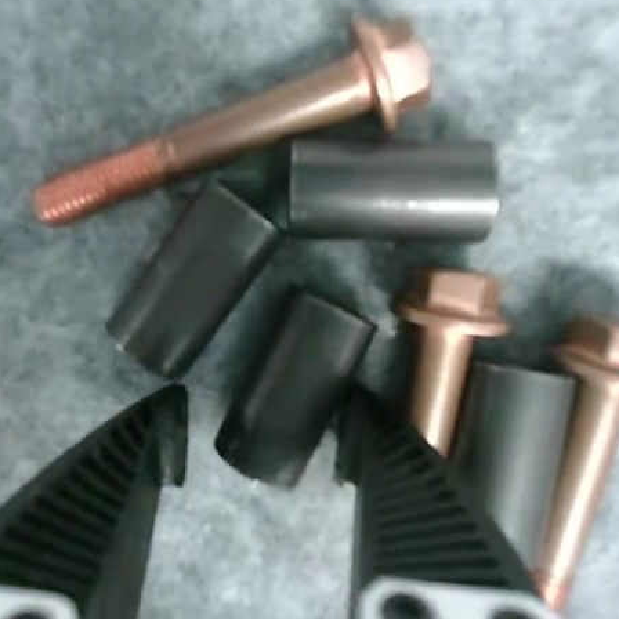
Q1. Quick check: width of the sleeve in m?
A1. 0.015 m

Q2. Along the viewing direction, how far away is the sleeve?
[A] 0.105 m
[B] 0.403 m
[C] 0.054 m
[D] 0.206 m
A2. [A]

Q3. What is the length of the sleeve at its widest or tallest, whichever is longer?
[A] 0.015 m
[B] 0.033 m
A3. [B]

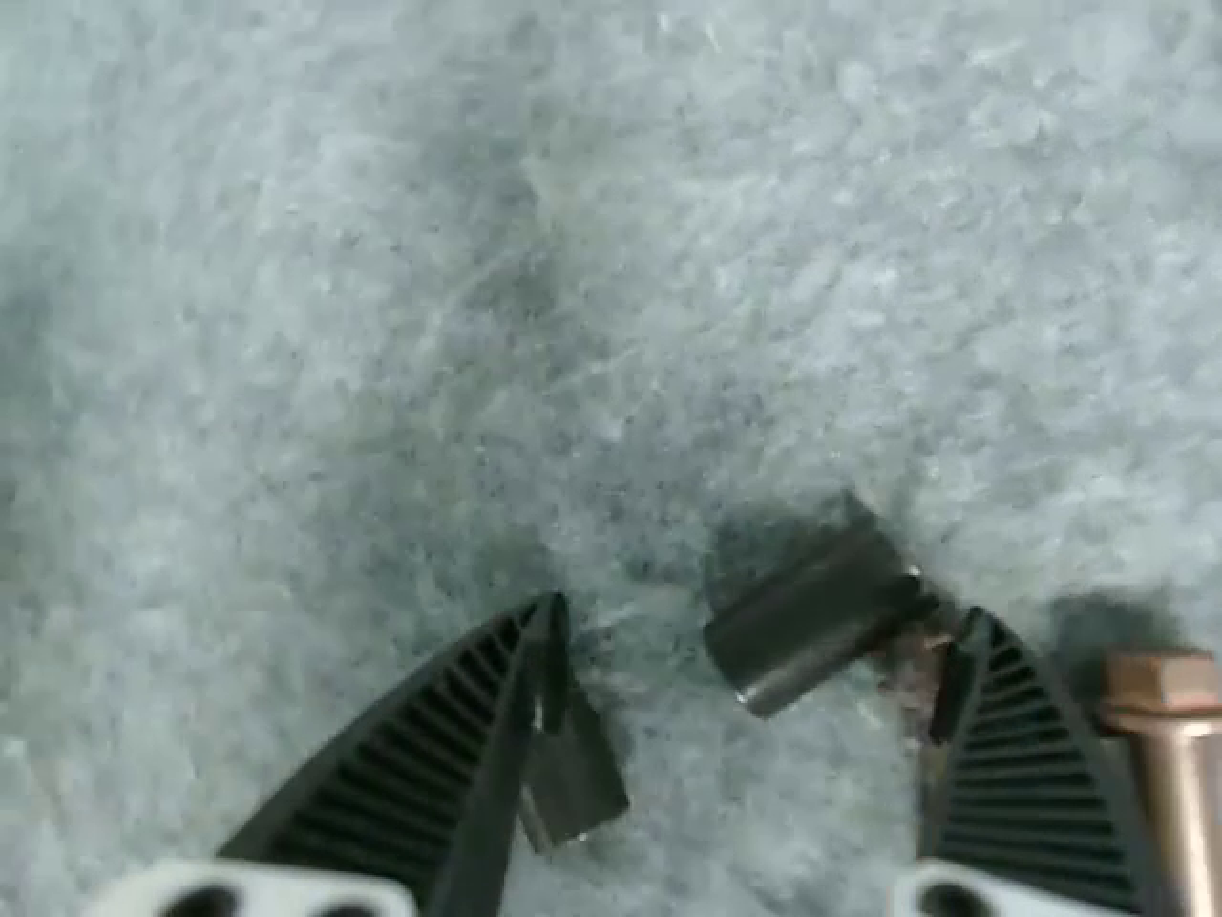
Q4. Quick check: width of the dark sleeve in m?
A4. 0.017 m

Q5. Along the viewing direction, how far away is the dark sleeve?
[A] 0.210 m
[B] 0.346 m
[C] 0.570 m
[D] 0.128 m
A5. [D]

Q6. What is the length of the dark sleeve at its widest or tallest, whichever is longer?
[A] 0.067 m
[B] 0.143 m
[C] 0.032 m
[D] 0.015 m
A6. [C]

